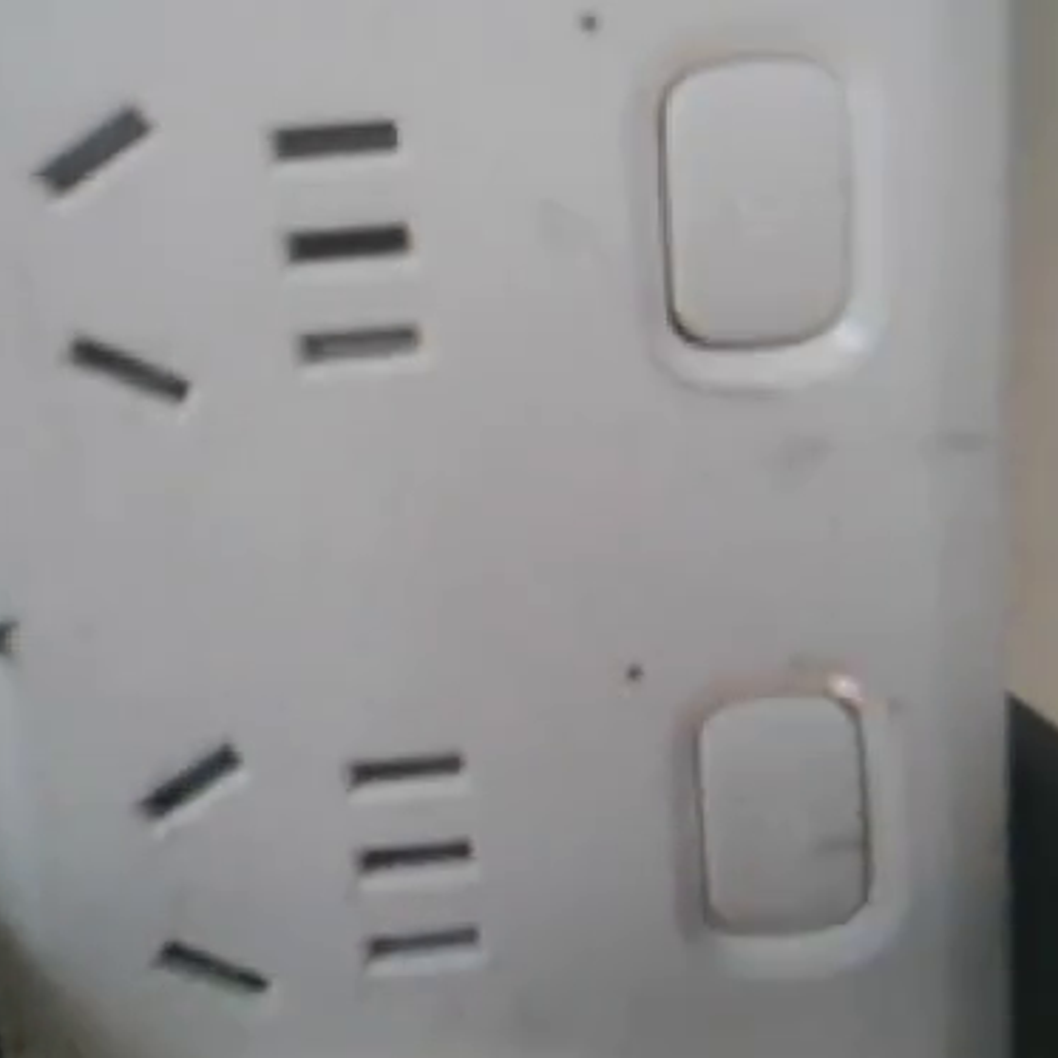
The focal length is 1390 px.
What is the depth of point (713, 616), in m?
0.08
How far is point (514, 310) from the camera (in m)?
0.08
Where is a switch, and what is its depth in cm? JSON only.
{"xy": [755, 129], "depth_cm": 7.5}
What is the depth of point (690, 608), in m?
0.08
